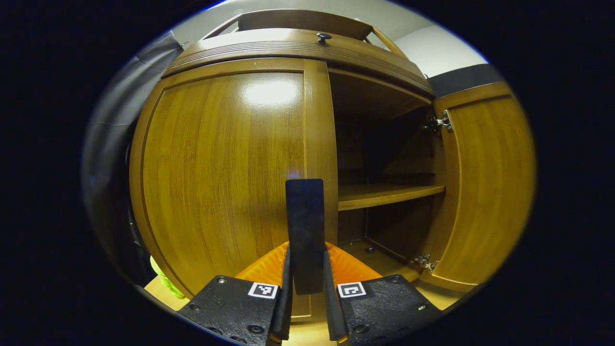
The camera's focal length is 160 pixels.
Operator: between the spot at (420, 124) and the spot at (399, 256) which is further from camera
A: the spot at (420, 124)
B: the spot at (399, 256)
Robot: B: the spot at (399, 256)
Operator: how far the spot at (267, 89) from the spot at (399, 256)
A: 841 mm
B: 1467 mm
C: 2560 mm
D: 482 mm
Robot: D: 482 mm
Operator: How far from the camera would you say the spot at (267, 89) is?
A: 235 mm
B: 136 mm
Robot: B: 136 mm
